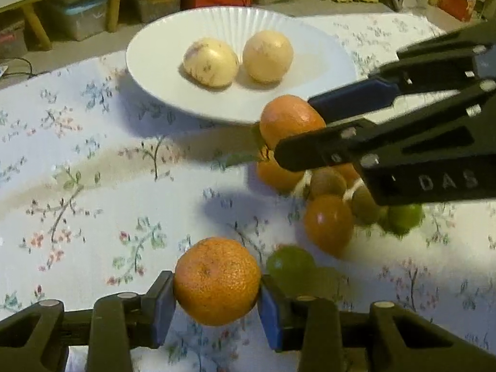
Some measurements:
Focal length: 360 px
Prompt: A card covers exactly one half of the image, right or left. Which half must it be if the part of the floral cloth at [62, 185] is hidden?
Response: left

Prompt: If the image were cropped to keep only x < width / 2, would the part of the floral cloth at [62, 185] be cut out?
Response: no

